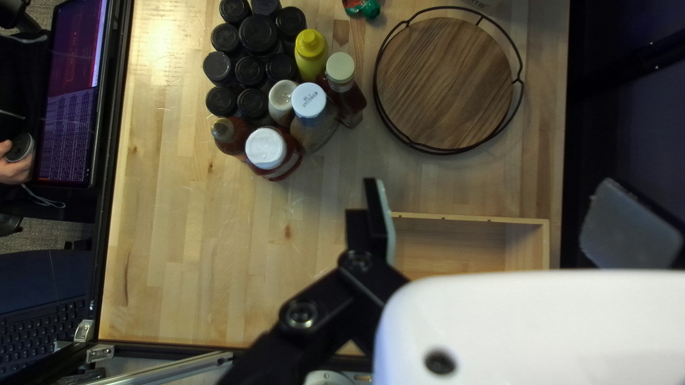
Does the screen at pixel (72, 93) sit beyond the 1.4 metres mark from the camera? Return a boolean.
False
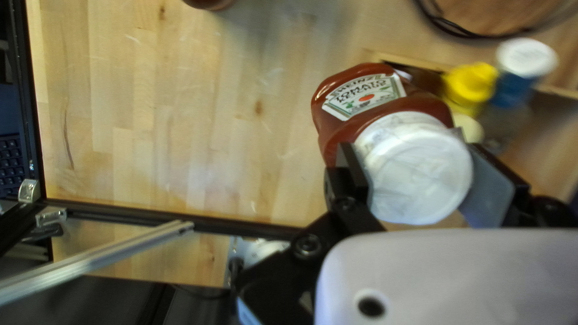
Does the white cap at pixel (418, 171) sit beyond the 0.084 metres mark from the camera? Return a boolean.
True
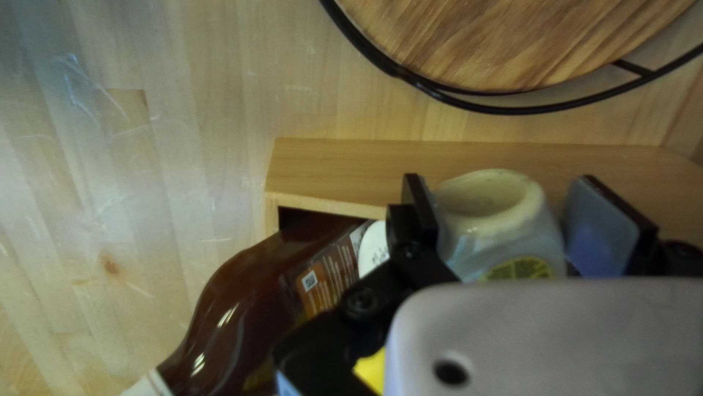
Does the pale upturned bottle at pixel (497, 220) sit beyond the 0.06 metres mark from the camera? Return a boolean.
True
